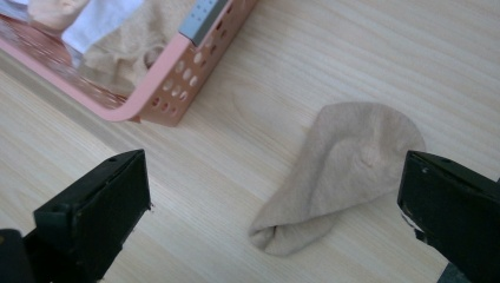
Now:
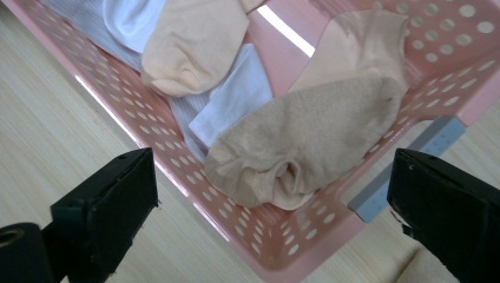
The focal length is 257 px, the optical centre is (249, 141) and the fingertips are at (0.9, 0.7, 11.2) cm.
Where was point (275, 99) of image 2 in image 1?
[144, 3]
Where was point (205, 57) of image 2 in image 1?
out of view
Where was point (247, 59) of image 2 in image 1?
out of view
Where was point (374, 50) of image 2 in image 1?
out of view
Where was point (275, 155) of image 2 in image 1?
[148, 47]
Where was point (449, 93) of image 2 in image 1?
out of view
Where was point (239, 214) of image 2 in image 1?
[107, 94]
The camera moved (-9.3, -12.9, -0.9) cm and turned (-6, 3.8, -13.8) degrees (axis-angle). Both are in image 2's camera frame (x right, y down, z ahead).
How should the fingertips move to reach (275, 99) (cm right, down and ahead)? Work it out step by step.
Same point in image 1: (144, 3)
Lens distortion: small
Without the rotation = (144, 3) rotated by (6, -3.8, 13.8) degrees = (159, -64)
Disparity in y = -64 - 99 = -163 px
Pixels from centre = -64 - 141 = -205 px
Depth = (focal length · move down - pixels from centre · move ahead) / disparity = (257 · (-12.9) - (-205) · (-0.9)) / (-163) = (-3315.3 - 184.5) / (-163) = -3499.8 / (-163) = 21.5 cm
Right of the camera = (x - centre x) · depth / focal length = (275 - 249) · 21.5 / 257 = 2.2 cm
Down from the camera = (y - centre y) · depth / focal length = (99 - 141) · 21.5 / 257 = -3.5 cm
From the fingertips = (right, down, depth) - fingertips = (2.2, -3.5, 21.5) - (0.9, 0.7, 11.2) = (1.3, -4.2, 10.3) cm
Would closing now pinch that exact spot? no
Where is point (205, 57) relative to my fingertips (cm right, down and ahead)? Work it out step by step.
Same point in image 1: out of view, so can't triangulate
Depth ≈ 21.1 cm
Right of the camera = (x - centre x) · depth / focal length = (205 - 249) · 21.1 / 257 = -3.6 cm
Down from the camera = (y - centre y) · depth / focal length = (57 - 141) · 21.1 / 257 = -6.9 cm
From the fingertips = (right, down, depth) - fingertips = (-3.6, -6.9, 21.1) - (0.9, 0.7, 11.2) = (-4.5, -7.6, 9.9) cm
Would closing now pinch that exact spot? no
